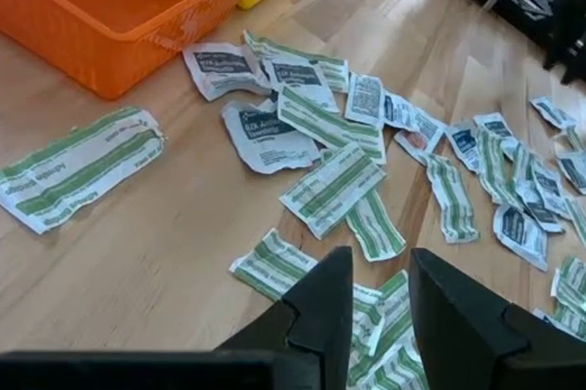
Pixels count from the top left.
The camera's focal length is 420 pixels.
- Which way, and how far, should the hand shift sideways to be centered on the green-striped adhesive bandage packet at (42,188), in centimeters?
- left 14.8 centimeters
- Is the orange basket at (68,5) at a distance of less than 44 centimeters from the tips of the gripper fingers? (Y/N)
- Y
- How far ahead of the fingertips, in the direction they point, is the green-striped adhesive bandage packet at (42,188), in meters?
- around 0.085 meters
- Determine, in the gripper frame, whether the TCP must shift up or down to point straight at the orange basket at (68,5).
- up
